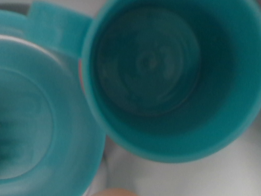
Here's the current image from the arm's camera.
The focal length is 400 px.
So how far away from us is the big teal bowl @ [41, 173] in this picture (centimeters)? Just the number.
18.0
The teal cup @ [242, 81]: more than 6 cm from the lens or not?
Yep.
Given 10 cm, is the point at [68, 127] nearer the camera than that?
Nope.
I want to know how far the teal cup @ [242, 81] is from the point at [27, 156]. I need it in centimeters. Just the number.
10.0
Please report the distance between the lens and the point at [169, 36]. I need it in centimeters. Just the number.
16.1
